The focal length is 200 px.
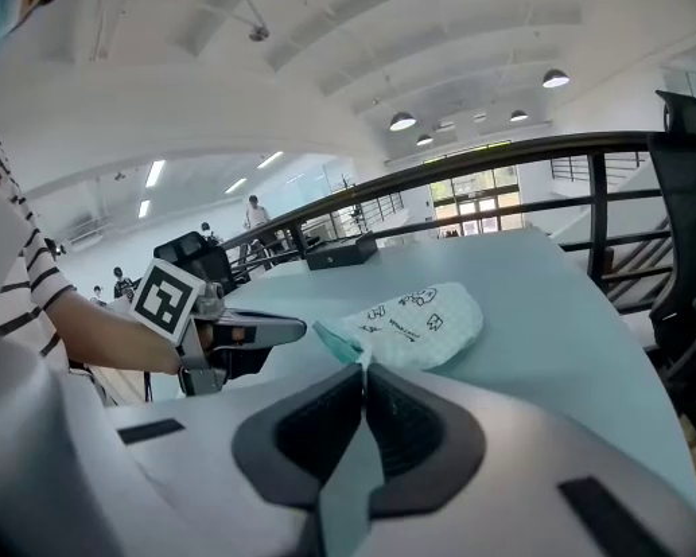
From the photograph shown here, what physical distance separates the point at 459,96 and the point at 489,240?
6378 millimetres

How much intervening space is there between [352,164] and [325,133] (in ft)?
3.986

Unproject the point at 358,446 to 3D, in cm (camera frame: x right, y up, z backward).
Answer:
(0.8, -17.0, -17.6)

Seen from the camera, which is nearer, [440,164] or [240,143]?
[440,164]

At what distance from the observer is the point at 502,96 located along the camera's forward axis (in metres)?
3.441

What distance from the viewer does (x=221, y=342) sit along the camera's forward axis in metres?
0.208

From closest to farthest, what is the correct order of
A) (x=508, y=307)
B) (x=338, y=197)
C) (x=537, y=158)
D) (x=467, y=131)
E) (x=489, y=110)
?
(x=508, y=307) → (x=537, y=158) → (x=338, y=197) → (x=489, y=110) → (x=467, y=131)

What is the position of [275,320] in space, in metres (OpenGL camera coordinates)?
(-0.085, -0.050, -0.233)

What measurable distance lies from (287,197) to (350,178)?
198.5 cm

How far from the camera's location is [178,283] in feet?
0.626

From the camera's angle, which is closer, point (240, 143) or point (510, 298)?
point (510, 298)

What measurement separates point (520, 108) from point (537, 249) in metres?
7.210

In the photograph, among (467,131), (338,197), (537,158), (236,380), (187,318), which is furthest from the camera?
(467,131)

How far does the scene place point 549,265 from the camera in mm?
301

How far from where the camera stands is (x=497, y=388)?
0.173 metres

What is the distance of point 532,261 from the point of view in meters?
0.340

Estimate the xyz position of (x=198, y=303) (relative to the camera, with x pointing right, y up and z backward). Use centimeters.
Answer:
(-16.6, -3.0, -20.2)

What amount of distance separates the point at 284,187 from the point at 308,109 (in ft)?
8.473

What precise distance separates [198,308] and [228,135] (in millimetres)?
3667

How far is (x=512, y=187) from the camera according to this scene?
4.998 metres

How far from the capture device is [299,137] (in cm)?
360.2

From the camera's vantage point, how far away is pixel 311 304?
53.5 centimetres
